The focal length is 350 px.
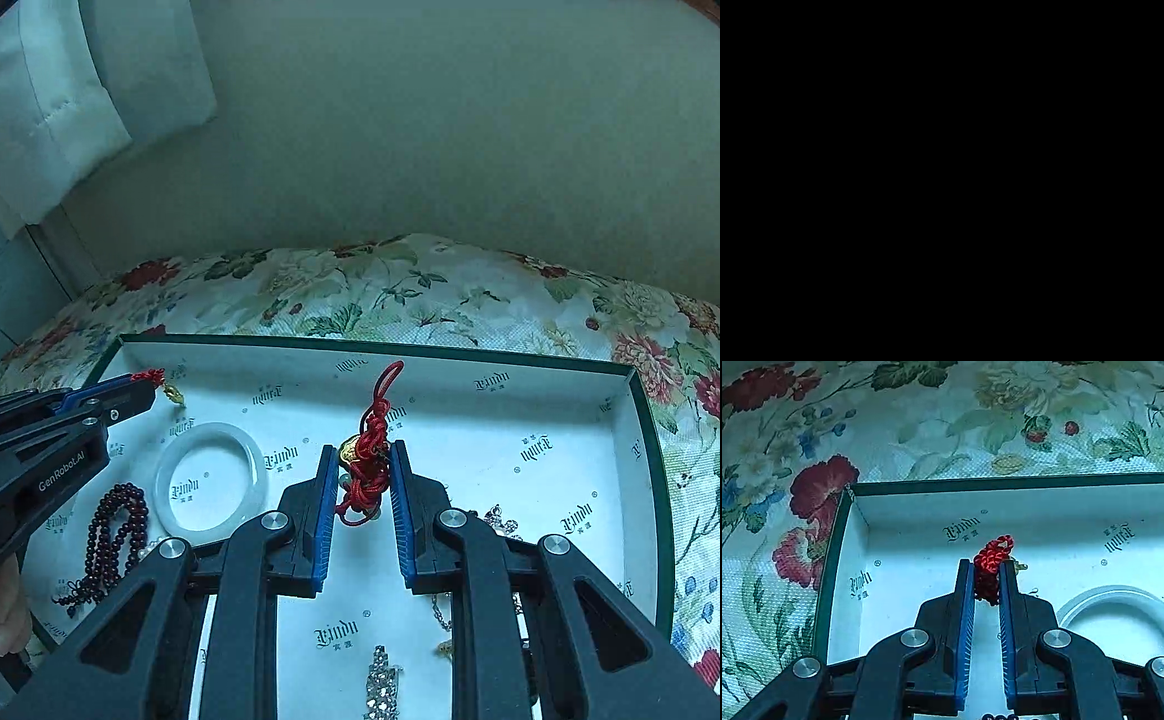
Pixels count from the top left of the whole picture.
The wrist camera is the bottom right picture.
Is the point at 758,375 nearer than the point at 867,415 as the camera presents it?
No

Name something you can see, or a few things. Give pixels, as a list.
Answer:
- red knotted cord charm (992, 559)
- white bangle (1123, 618)

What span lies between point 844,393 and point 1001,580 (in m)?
0.221

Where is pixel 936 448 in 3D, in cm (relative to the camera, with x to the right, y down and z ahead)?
(-0.4, -5.8, 21.6)

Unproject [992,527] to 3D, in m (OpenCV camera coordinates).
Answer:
(0.023, -0.006, 0.163)

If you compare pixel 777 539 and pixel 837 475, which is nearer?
pixel 777 539

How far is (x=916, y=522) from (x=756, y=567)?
96 mm

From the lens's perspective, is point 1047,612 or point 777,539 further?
point 777,539

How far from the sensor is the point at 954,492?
5.70 inches

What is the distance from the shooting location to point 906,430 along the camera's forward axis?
0.749 ft

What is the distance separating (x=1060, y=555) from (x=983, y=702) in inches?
3.01

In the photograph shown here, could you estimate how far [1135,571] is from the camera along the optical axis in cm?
14.9

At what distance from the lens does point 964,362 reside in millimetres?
258

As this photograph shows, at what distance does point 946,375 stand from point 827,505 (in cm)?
14.1

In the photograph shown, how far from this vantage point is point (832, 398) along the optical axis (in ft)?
0.837

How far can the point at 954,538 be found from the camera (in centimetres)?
16.7

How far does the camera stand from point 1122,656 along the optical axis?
0.435ft

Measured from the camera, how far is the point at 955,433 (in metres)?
0.220
